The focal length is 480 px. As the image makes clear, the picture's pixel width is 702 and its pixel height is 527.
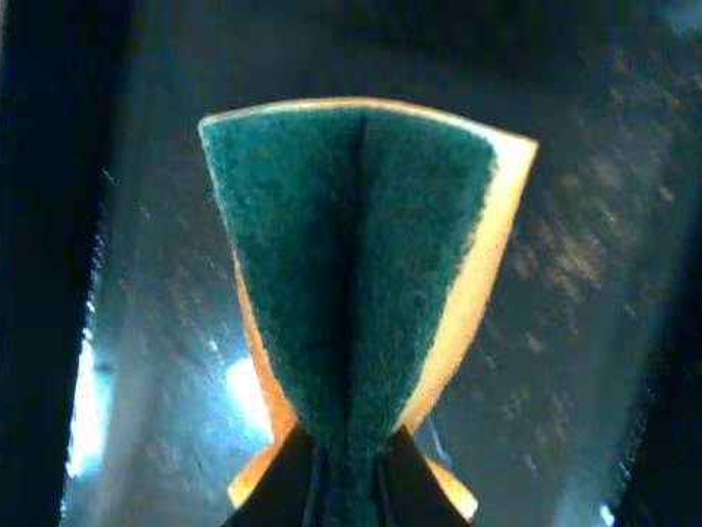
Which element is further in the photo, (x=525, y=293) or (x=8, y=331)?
(x=525, y=293)

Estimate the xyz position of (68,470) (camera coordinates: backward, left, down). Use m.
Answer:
(-0.148, 0.090, 0.065)

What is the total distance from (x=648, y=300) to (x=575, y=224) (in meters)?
0.033

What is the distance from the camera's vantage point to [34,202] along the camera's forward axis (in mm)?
110

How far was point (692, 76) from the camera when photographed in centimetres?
13.5

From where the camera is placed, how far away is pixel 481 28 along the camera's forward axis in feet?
0.434

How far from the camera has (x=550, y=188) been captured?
0.457 feet

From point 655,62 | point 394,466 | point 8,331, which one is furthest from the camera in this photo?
point 655,62

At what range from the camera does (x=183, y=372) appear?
145 mm

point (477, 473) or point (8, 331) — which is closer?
point (8, 331)

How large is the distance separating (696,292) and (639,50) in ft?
0.233

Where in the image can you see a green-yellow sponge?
(351, 278)

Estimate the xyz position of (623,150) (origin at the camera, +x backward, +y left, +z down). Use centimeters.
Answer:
(-13.8, -7.9, -3.3)

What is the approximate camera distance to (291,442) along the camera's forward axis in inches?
3.23

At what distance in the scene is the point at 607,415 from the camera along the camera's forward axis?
15.0 cm

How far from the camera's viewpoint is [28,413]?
0.124 meters

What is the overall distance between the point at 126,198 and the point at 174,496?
3.77 inches
